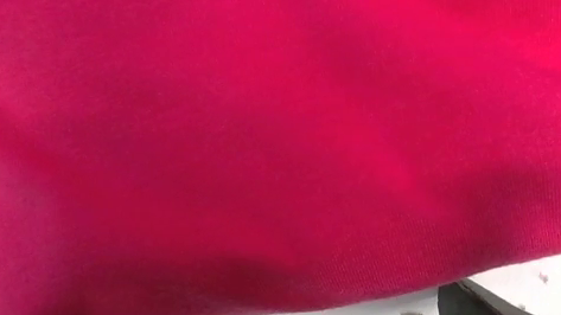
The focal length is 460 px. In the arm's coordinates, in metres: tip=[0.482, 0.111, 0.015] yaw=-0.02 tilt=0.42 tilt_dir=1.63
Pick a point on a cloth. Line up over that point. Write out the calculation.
Cloth: at (215, 116)
Going straight down, the gripper lands at: (303, 278)
Gap right in the picture ≈ -0.021 m
Gap up in the picture ≈ 0.055 m
Picture right, in the arm's axes = (cos(yaw), sin(yaw)) = (cos(-0.02), sin(-0.02)) = (1.000, -0.020)
Picture up, in the arm's axes = (-sin(yaw), cos(yaw)) = (0.020, 1.000)
Move = gap right × picture right + gap up × picture up = -0.021 × (1.000, -0.020) + 0.055 × (0.020, 1.000) = (-0.020, 0.055) m
New position = tip + move = (0.482, 0.111) + (-0.020, 0.055) = (0.462, 0.166) m
Distance to move = √((-0.020)² + 0.055²) = 0.059 m
Lined up to begin with (within 0.02 m)? 0.059 ≥ 0.02, so no
